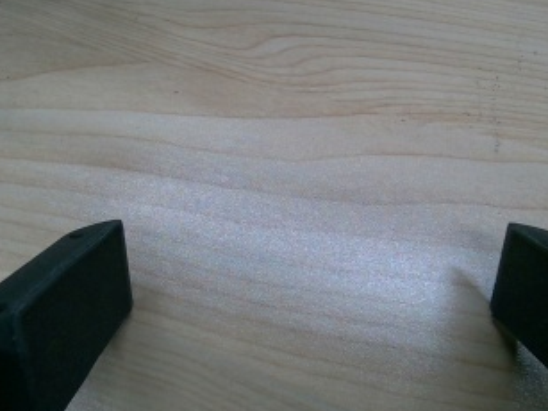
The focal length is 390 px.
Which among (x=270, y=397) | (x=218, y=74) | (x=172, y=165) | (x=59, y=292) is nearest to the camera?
(x=59, y=292)

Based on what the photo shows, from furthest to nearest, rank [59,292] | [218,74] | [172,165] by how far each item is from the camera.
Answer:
[218,74] → [172,165] → [59,292]

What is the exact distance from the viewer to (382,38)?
193 mm

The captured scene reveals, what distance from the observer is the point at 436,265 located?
139mm

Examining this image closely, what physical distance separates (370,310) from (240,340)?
0.148ft

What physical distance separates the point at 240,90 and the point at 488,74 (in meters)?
0.12

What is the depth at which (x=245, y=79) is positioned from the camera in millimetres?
180

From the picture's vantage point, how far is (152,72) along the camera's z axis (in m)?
0.18

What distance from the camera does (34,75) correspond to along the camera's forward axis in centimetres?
18.0

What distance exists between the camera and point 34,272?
72mm

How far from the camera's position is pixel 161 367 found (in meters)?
0.12

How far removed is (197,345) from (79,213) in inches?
2.70

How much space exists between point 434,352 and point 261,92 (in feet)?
0.41

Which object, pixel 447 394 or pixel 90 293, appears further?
pixel 447 394

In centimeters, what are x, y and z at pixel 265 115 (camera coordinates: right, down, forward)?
(-0.4, -3.9, 17.0)

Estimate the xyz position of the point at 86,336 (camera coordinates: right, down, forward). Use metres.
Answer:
(-0.039, 0.027, 0.081)

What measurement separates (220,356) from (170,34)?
0.505 ft

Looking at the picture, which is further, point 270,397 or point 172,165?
point 172,165

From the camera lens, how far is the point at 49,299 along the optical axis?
0.07 metres

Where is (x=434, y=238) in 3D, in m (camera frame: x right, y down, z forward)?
(0.060, 0.012, 0.144)

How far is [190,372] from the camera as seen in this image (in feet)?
0.40

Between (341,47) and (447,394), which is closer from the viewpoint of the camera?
(447,394)

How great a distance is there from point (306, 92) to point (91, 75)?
10.0cm
